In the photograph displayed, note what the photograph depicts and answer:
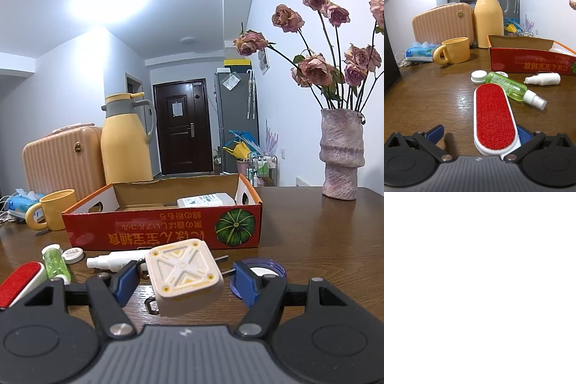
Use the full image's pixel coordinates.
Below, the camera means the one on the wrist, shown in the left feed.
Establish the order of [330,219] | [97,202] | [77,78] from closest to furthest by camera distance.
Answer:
[330,219], [97,202], [77,78]

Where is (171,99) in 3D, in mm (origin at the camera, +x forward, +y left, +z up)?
(4628, 453, 2090)

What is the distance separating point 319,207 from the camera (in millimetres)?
466

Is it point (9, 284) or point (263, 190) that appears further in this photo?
point (263, 190)

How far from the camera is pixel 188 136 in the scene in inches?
187.77

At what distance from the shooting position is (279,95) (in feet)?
5.64

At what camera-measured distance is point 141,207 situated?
555 mm

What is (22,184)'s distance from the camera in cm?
309.5

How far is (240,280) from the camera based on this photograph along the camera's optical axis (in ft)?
0.36

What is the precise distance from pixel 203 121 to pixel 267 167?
9.905ft

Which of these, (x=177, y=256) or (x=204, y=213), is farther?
(x=204, y=213)

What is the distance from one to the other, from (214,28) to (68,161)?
3641mm

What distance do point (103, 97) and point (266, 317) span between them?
3.12 meters

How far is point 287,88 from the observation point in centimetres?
148.1

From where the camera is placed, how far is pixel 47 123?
2.76m

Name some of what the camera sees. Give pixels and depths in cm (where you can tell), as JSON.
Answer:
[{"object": "white pack", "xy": [206, 200], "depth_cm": 34.2}, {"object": "purple ring", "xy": [259, 265]}]

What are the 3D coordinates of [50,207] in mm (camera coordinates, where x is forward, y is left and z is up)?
(433, 328, -28)

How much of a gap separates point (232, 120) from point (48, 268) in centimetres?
304.3
